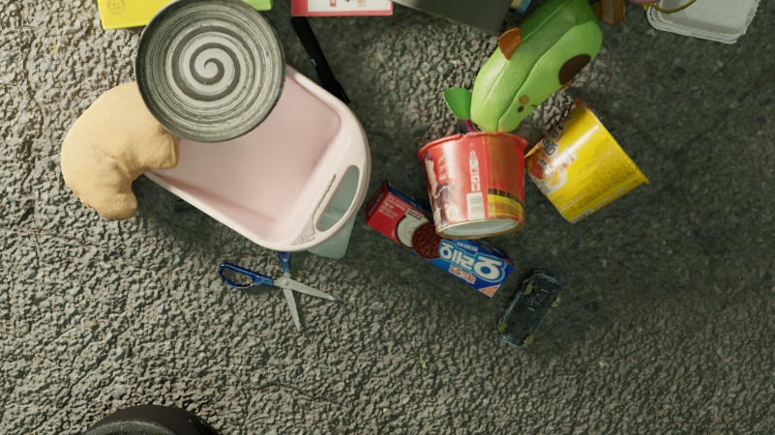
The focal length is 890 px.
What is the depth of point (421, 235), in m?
1.16
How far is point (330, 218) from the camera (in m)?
1.18
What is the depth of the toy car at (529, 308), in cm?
123.9
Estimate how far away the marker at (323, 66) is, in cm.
113.6
